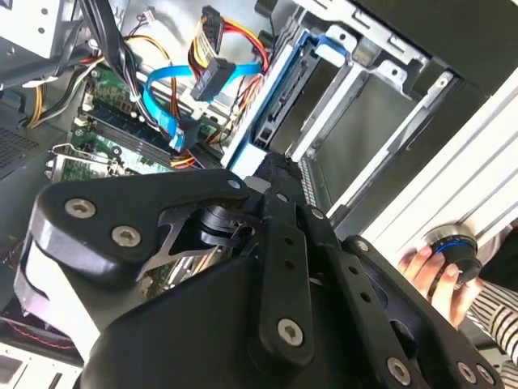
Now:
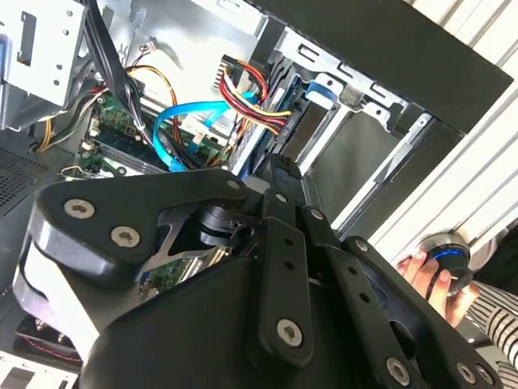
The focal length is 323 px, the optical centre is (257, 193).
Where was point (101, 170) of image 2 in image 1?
[95, 149]
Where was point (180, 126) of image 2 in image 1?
[178, 97]
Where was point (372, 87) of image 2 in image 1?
[390, 40]
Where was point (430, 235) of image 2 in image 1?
[436, 226]
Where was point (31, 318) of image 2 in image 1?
[19, 304]
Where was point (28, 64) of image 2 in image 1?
[10, 7]
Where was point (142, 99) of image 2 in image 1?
[138, 73]
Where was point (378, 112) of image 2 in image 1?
[394, 72]
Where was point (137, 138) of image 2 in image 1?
[133, 114]
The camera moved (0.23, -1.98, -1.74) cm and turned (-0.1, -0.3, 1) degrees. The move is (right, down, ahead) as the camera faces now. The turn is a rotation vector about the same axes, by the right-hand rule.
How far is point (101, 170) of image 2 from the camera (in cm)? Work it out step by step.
In image 1: (95, 149)
Lens distortion: small
Corrected for the turn = (95, 149) rotated by (0.1, 0.3, -1) degrees = (96, 151)
Disparity in y = 151 - 170 = -19 px
Pixels from centre = 151 - 193 = -42 px
Depth = (focal length · move down - pixels from centre · move ahead) / disparity = (323 · (-1.98) - (-42) · (-1.74)) / (-19) = (-639.54 - 73.08) / (-19) = -712.62 / (-19) = 37.5 cm
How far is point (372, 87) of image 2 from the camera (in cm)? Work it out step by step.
In image 1: (390, 40)
Lens distortion: small
Corrected for the turn = (390, 40) rotated by (0.1, 0.3, -1) degrees = (389, 37)
Disparity in y = 37 - 87 = -50 px
Pixels from centre = 37 - 193 = -156 px
Depth = (focal length · move down - pixels from centre · move ahead) / disparity = (323 · (-1.98) - (-156) · (-1.74)) / (-50) = (-639.54 - 271.44) / (-50) = -910.98 / (-50) = 18.2 cm
